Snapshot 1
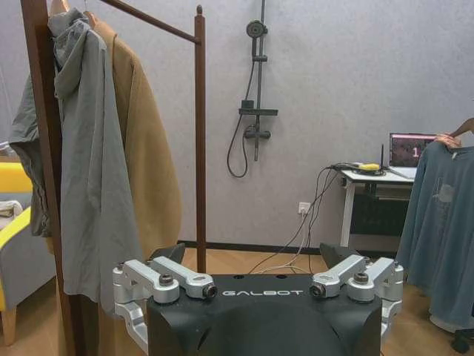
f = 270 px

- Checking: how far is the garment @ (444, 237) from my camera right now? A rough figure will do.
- I'd estimate 1.1 meters.
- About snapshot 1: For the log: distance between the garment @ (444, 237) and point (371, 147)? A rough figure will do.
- My estimate is 0.9 meters.
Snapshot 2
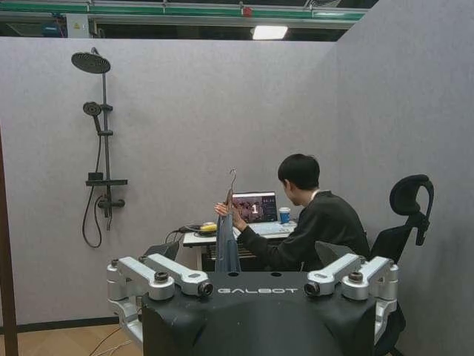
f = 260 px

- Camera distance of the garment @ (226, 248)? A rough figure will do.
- It's 1.0 meters away.
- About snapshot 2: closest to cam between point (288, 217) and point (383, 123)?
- I'd say point (383, 123).
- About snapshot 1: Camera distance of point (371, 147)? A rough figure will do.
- About 1.9 meters.
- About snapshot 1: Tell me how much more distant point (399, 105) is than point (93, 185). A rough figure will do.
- Point (399, 105) is 1.3 meters farther back.
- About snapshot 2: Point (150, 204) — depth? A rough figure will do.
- I'd say 1.9 meters.
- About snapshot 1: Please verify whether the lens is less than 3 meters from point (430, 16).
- Yes.
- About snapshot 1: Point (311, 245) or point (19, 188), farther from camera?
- Point (311, 245).
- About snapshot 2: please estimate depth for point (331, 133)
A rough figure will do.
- Roughly 2.1 meters.
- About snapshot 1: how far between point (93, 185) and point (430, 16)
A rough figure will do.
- 2.2 meters or so.
